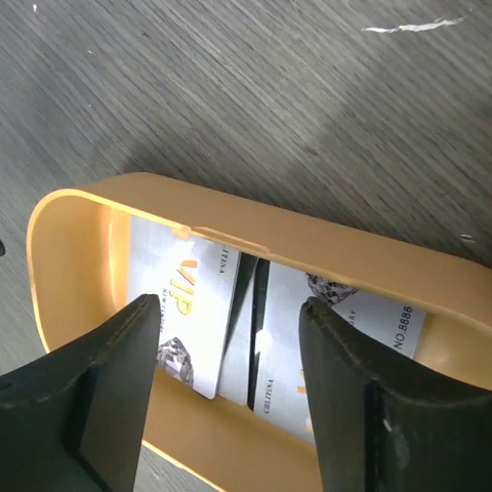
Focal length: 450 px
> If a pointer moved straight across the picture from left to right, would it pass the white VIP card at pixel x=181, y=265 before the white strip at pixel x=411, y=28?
yes
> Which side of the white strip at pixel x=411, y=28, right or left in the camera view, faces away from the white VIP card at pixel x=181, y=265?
right
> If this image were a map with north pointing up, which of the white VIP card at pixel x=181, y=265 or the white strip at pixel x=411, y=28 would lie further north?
the white strip
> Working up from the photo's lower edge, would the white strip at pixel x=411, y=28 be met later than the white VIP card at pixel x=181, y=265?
yes
